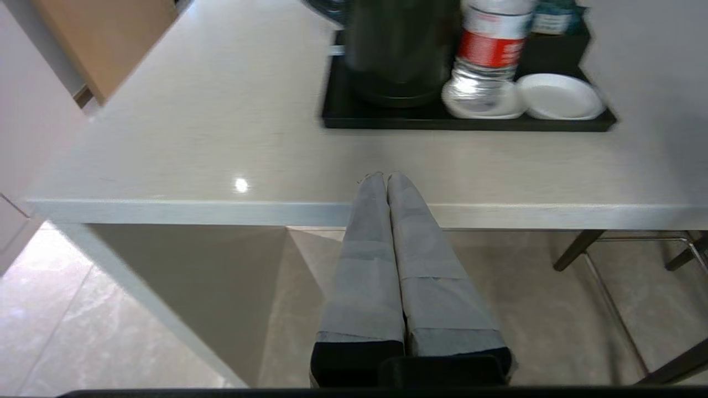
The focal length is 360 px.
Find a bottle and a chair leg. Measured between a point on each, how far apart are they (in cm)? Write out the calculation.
Bottle: at (498, 18), depth ~ 36.1 cm
Chair leg: at (566, 257), depth ~ 114.9 cm
Offset across the image ~ 65.0 cm
Depth offset = 114.9 - 36.1 = 78.8 cm
Distance = sqrt(offset across the image**2 + depth offset**2) = sqrt(65.0**2 + 78.8**2) = 102.1 cm
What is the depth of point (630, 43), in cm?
57.3
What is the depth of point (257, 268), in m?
1.04
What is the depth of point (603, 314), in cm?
111.5
